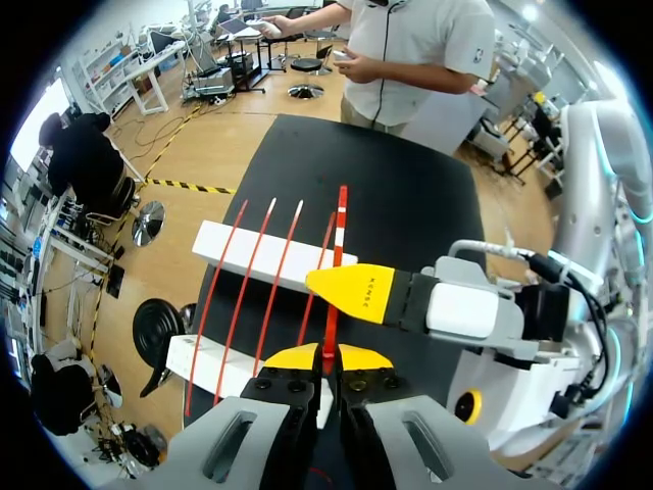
the spot at pixel 302,289 further from lens than the spot at pixel 295,279
(yes/no)
Yes
Tell me the distance between the camera and the spot at pixel 149,284.
107.4cm
Let me know the depth of the spot at pixel 474,252.
50.0cm
